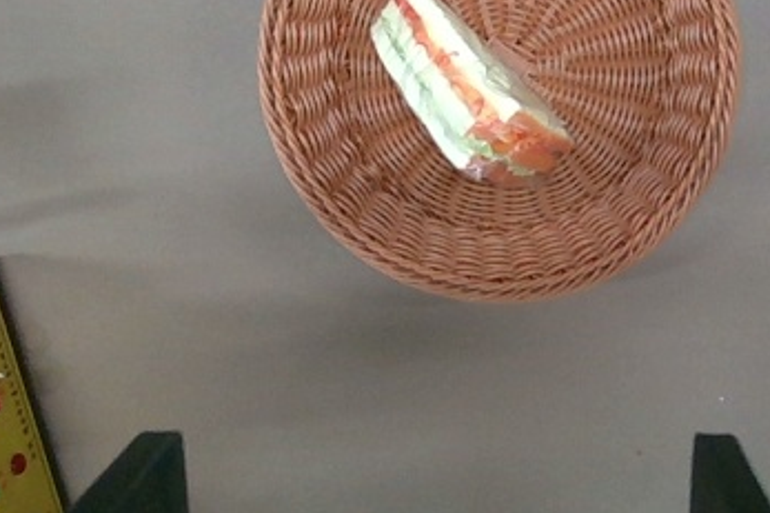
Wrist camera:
Prompt: How far does the hand need to go straight ahead to be even with the basket at 340,149, in centimeters?
Response: Roughly 40.7 cm

Prompt: Need to know: does aligning with the basket at 340,149 require a leftward move of the jaws?
Response: Yes

Prompt: Tool tip moves 45 cm along its heading. Still short of the sandwich at 469,81 afterwards?
Response: No

